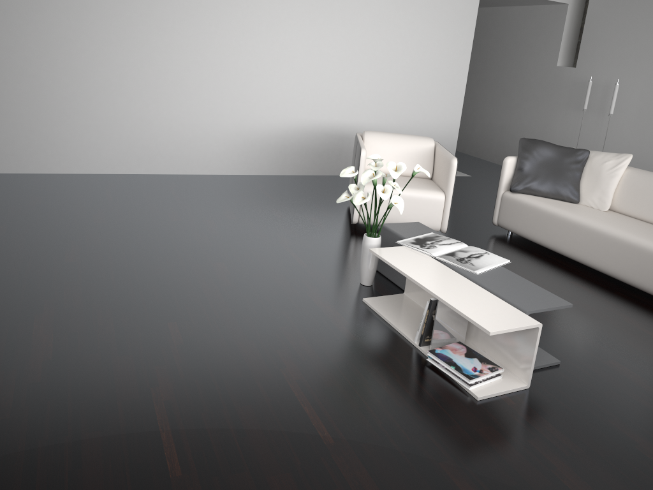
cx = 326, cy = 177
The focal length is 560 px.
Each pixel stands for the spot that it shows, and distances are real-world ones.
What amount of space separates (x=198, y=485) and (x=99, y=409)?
0.53 metres

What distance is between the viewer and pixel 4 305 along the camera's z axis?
2710 mm

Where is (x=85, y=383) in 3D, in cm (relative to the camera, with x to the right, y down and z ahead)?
(-94, 80, 218)

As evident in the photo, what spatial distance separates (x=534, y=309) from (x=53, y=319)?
7.30 ft

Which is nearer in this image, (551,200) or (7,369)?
(7,369)

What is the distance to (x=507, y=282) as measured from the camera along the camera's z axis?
9.30 feet

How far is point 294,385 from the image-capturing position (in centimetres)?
232

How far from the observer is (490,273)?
116 inches

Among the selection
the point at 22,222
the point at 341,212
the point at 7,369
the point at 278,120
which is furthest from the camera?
the point at 278,120

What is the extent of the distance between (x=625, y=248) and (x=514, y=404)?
1884mm

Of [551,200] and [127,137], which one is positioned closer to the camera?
[551,200]

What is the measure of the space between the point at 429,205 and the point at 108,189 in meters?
2.74

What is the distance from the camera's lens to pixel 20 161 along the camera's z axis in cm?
503

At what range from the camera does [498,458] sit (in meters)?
2.01

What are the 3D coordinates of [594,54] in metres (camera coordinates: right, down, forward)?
(3.24, -1.49, 6.80)

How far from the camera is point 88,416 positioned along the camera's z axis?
2.00 m

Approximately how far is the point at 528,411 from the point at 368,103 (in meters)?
4.41

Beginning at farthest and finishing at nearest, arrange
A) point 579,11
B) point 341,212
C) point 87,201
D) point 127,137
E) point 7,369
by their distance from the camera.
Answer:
point 579,11 → point 127,137 → point 341,212 → point 87,201 → point 7,369

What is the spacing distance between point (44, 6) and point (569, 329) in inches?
186

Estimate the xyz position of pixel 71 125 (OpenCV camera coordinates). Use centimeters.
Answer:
(-233, -48, 512)

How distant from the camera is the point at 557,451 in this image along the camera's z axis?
2.08 m

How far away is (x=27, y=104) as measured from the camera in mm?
4944

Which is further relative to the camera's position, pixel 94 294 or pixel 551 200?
pixel 551 200
